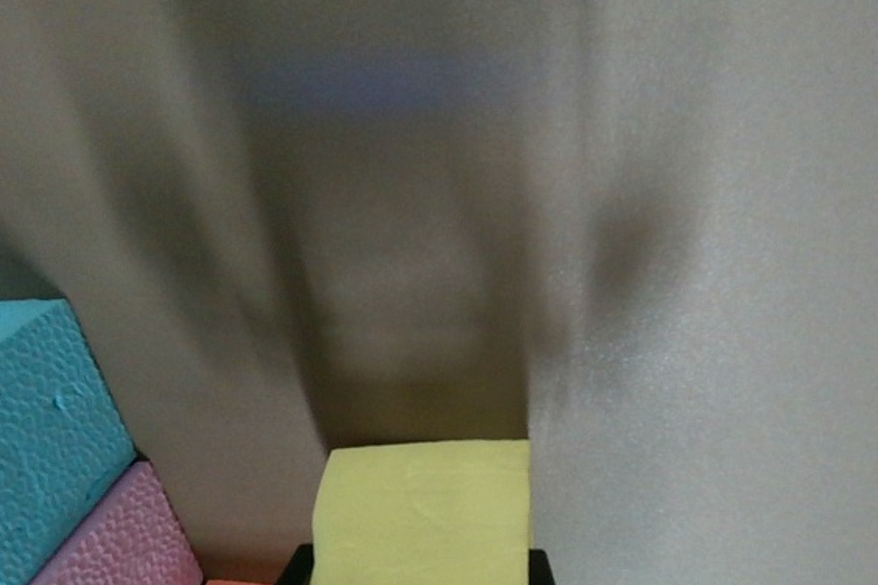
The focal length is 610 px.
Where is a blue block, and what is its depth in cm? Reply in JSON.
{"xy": [44, 442], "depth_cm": 16.5}
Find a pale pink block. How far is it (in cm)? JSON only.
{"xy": [123, 573], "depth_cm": 19.0}
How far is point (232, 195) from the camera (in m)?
0.150
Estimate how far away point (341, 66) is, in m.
0.131
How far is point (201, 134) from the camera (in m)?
0.143
